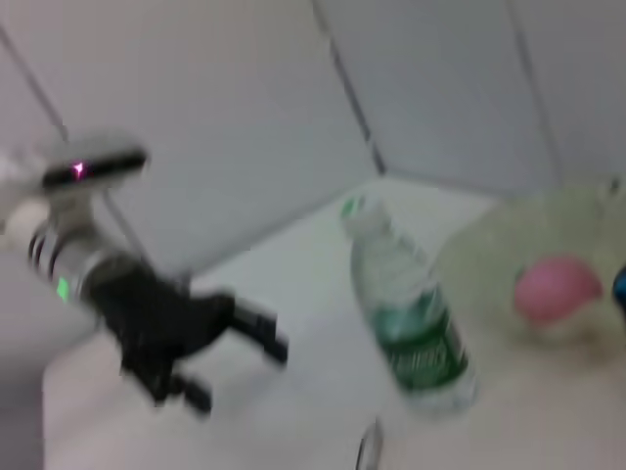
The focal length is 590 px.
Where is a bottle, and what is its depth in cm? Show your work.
Position in the image: (401, 299)
Endpoints: (356, 197), (450, 410)
Size in the image = sqrt((450 - 356)^2 + (410 - 197)^2) = 233 px
Physical size: about 17.4 cm
Distance = focal length * physical size / size in the image = 590 * 17.4 / 233 = 44.1 cm
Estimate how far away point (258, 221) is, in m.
0.956
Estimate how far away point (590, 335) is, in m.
0.460
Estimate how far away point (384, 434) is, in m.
0.452
